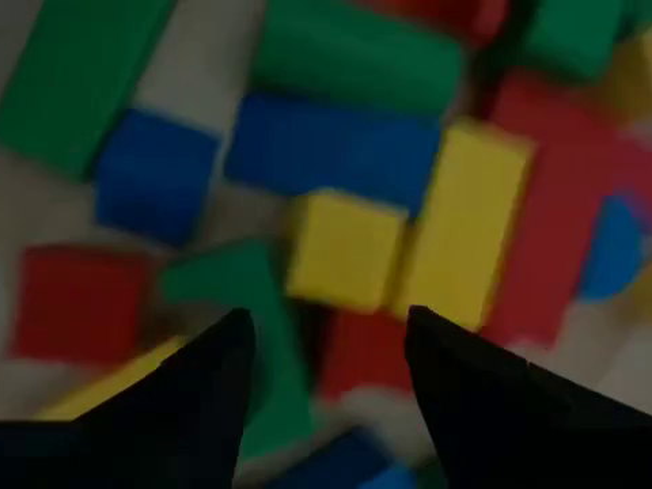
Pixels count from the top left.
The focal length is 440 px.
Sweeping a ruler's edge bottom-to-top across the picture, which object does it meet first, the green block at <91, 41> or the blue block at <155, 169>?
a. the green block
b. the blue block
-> b
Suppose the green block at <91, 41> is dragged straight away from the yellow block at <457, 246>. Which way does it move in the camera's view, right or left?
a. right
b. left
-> b
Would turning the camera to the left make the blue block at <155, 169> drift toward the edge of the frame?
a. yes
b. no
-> b
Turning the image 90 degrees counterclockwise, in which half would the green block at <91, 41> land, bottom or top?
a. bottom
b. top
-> a
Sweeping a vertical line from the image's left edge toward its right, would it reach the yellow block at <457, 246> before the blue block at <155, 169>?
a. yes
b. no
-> b
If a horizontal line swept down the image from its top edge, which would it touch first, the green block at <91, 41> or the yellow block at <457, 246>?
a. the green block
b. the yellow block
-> a
